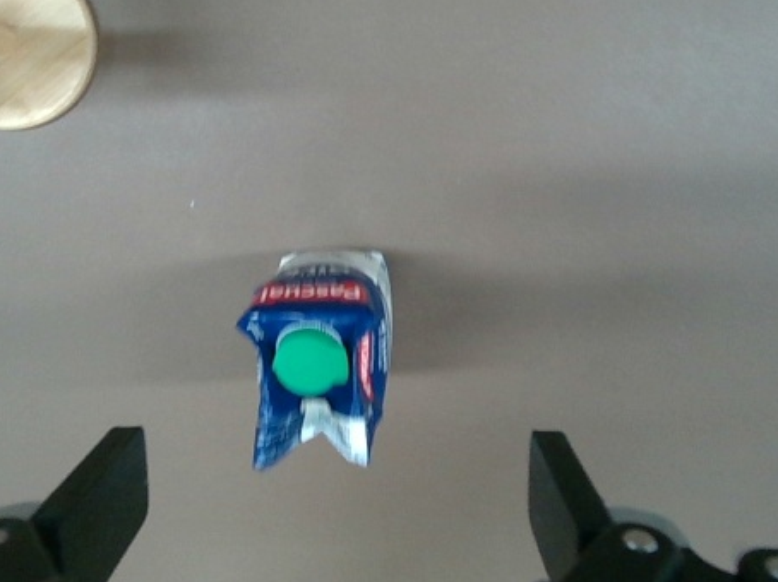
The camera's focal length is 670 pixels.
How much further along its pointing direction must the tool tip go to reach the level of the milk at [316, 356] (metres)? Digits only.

0.143

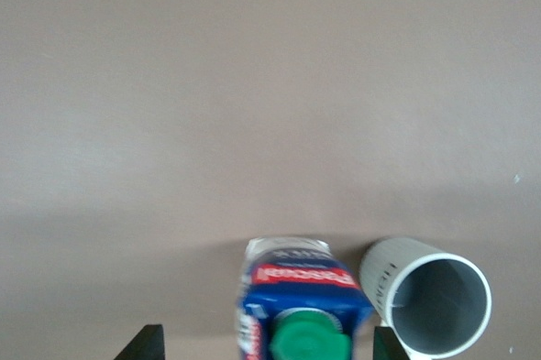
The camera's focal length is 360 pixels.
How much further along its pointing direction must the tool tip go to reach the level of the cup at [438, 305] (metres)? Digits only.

0.153

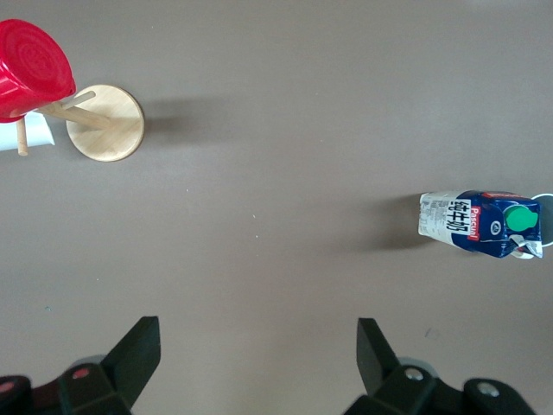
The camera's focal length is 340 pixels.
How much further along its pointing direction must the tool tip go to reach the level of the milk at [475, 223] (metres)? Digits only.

0.290

